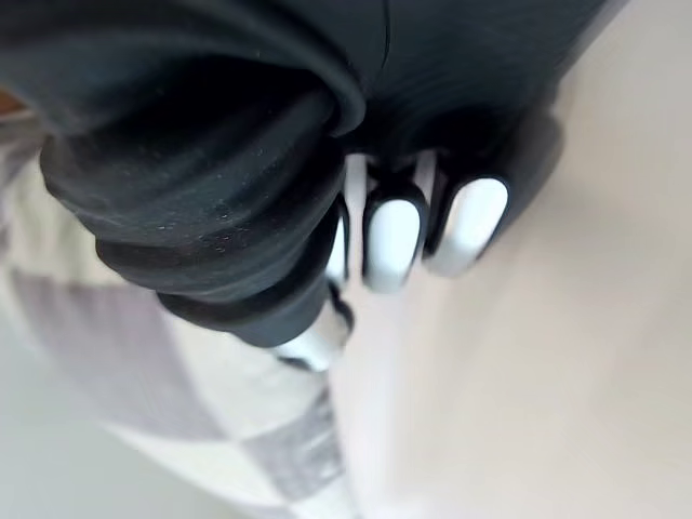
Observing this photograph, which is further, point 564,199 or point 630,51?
point 564,199

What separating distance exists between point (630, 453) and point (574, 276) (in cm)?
7.3

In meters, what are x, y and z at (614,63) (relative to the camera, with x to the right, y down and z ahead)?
(0.096, -0.073, 0.111)

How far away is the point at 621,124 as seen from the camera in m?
0.117

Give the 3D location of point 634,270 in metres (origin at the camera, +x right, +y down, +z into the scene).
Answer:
(0.118, -0.001, 0.129)

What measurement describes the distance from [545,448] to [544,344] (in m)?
0.053

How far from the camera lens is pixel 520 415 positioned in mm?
174

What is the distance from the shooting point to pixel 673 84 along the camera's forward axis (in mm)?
101

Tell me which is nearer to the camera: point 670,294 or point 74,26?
point 74,26

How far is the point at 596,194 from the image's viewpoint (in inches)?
5.21

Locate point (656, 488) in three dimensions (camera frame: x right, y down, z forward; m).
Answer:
(0.086, 0.058, 0.085)

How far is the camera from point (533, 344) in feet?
0.534

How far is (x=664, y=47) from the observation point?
3.89 inches

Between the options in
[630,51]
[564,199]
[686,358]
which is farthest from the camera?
[564,199]

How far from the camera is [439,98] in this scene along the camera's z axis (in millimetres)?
69

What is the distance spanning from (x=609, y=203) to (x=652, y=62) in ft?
0.163

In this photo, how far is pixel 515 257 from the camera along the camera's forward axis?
0.488 feet

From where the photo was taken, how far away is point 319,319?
0.253 ft

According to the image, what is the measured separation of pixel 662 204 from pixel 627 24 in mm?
63

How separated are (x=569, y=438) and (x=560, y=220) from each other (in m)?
0.102

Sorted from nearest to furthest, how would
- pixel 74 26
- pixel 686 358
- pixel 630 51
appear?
pixel 74 26
pixel 686 358
pixel 630 51

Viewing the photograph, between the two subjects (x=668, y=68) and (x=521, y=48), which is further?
(x=668, y=68)
